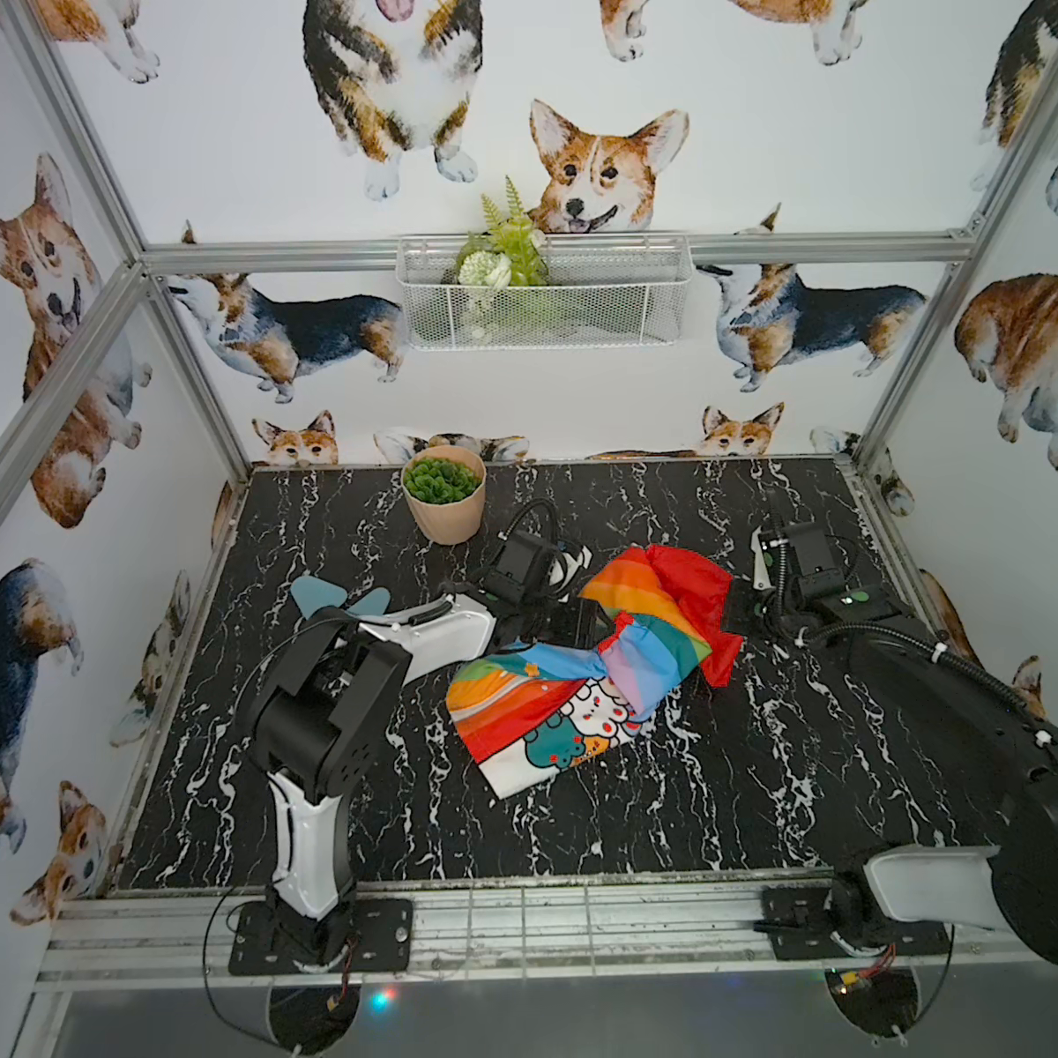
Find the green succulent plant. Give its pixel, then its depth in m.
(433, 481), 1.040 m
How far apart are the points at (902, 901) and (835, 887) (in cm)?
8.2
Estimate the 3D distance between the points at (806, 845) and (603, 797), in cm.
25.4
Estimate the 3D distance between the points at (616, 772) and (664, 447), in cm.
64.3
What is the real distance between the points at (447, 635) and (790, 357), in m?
0.817
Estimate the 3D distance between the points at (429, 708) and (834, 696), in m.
0.577
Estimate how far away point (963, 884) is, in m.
0.536
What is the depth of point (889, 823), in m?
0.833
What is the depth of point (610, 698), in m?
0.909
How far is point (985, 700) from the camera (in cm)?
50.5
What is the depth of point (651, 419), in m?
1.227
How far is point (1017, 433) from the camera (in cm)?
90.8
